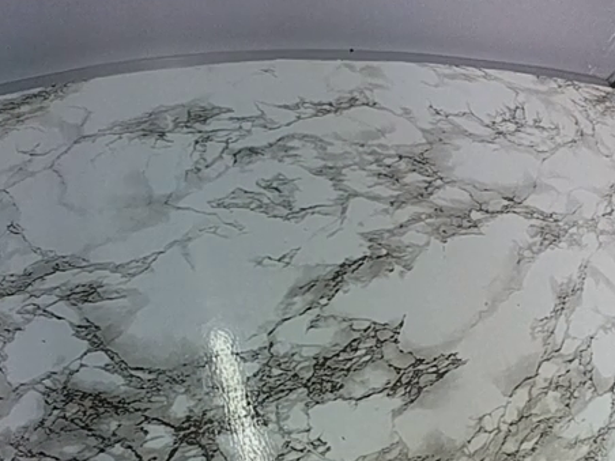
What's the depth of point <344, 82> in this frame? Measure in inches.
17.4 inches
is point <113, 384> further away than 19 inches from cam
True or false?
false
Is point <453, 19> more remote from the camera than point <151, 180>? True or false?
true
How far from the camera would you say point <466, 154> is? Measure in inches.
16.9 inches
